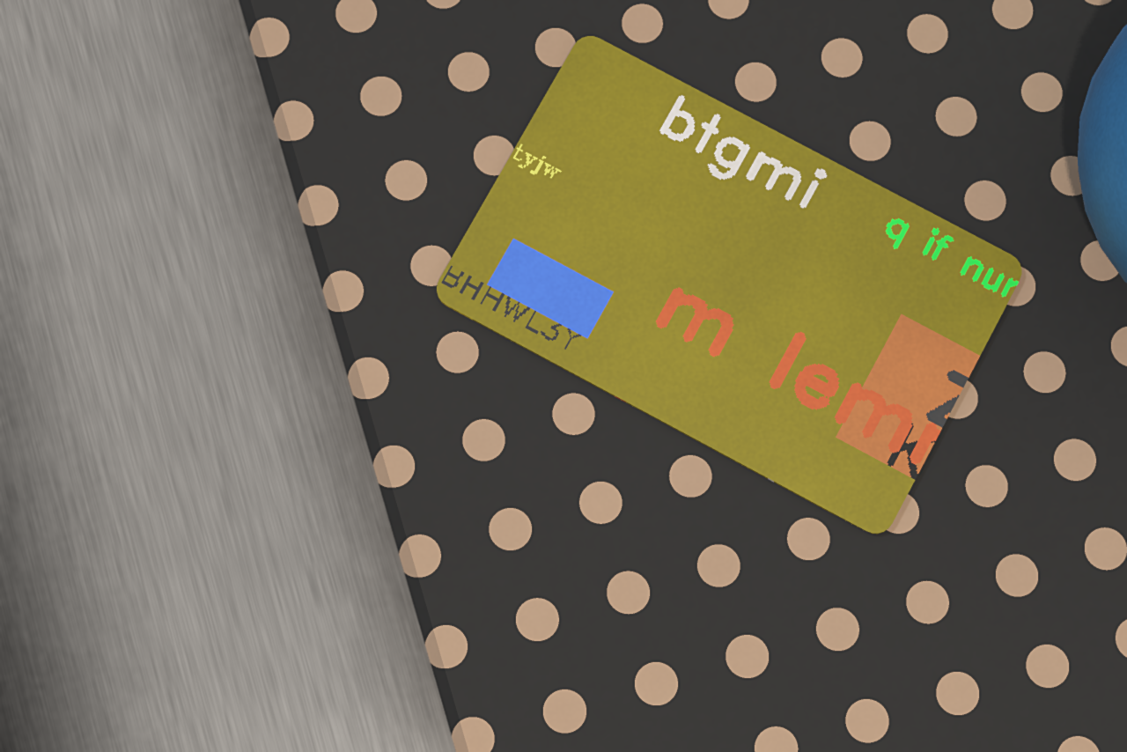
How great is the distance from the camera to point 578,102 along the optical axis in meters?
0.438

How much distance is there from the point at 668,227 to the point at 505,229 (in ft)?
0.091

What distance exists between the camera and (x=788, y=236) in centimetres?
43.4

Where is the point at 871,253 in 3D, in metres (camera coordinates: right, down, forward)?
(0.052, -0.021, 0.434)

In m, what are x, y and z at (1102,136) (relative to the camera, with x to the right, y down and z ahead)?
(0.084, -0.037, 0.398)

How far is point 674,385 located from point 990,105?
0.243 feet

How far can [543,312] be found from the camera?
430 millimetres

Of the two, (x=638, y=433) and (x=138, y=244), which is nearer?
(x=638, y=433)

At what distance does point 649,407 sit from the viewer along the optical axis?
427 mm

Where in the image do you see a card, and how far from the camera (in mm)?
[731, 283], 432 mm

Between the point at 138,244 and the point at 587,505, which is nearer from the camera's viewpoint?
the point at 587,505

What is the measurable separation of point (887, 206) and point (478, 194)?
7.0 centimetres

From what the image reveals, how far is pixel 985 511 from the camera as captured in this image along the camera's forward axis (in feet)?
1.397

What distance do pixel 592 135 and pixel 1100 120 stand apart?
8.7 centimetres

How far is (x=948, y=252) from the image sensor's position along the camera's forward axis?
0.434m

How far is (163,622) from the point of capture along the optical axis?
46.98 inches

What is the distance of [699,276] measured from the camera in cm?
43.2
